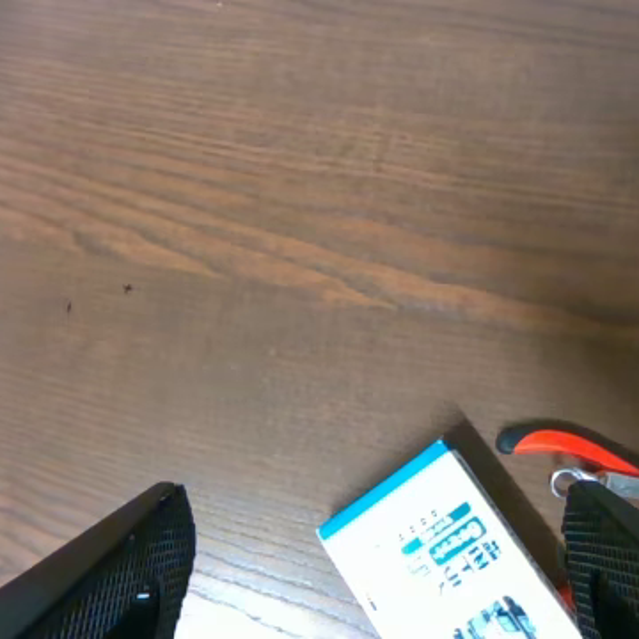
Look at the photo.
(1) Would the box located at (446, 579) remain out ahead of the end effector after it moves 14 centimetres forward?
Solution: nope
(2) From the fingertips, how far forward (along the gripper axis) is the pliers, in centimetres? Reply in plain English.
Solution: Counting only the direction the gripper points, the pliers are ahead of the jaw tips by 16.5 centimetres.
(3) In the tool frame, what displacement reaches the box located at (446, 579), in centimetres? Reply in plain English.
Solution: In the end effector's own frame, reaching the box located at (446, 579) takes a move of 3.4 centimetres right, 14.0 centimetres down and 11.1 centimetres forward.
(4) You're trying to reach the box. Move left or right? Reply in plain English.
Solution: To grasp the box, the jaws have to slide right.
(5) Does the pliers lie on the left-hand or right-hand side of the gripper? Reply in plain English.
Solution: Horizontally, the pliers are offset from the gripper to the right.
